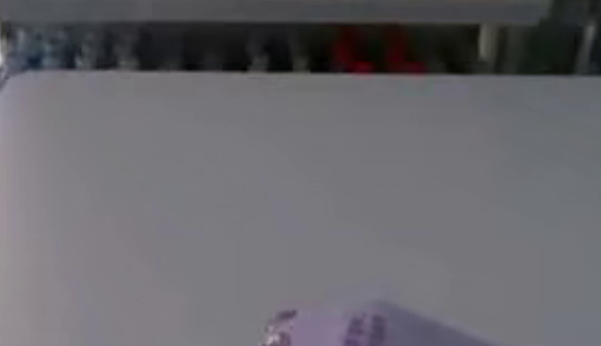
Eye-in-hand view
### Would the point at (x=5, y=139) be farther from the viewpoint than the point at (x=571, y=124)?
nope

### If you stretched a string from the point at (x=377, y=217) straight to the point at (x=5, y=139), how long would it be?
25.1 cm

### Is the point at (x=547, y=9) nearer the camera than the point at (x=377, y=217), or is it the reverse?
the point at (x=377, y=217)

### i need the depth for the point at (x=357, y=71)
115.9 cm

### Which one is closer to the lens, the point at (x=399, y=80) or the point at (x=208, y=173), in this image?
the point at (x=208, y=173)

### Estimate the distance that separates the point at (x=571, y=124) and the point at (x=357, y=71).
63.6 cm

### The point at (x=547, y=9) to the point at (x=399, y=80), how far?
59.1 cm

